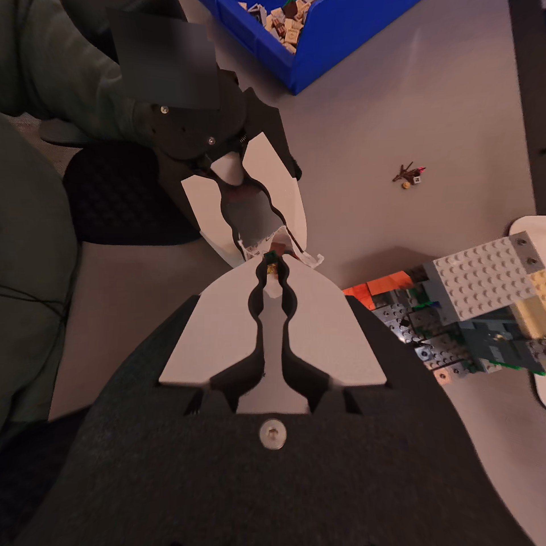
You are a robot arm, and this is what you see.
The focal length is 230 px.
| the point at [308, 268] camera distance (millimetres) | 113 |
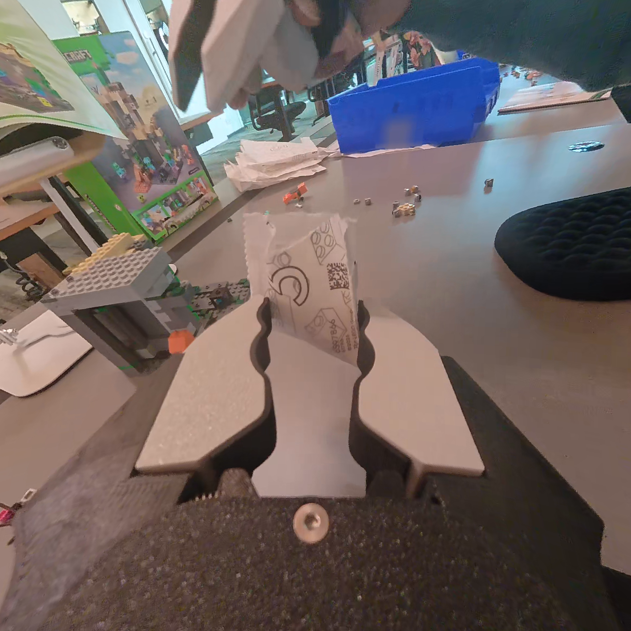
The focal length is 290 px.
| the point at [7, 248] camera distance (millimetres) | 1232 |
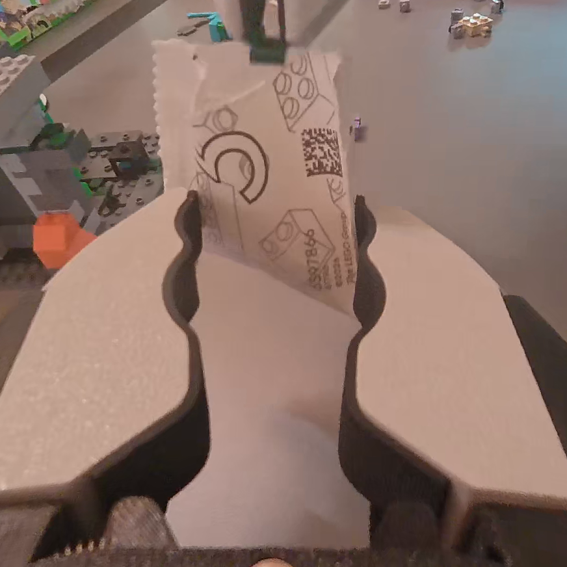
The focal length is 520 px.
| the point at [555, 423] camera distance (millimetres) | 73 |
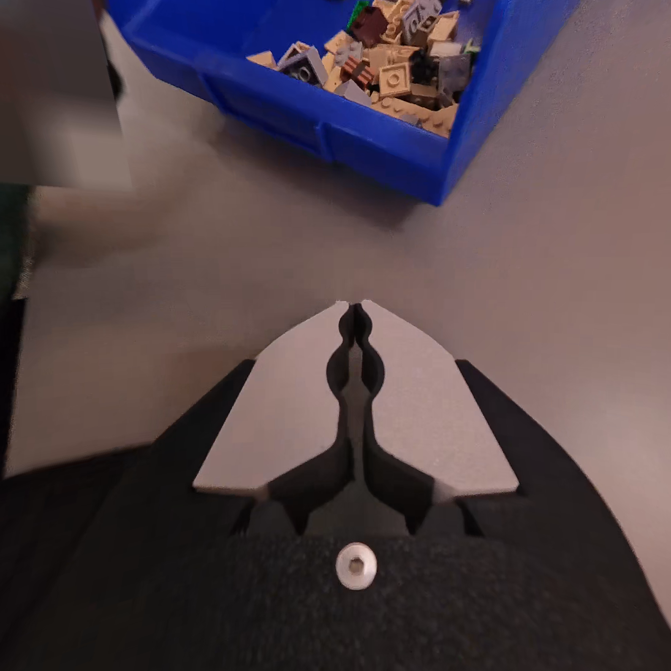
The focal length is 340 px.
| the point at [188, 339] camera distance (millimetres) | 198 |
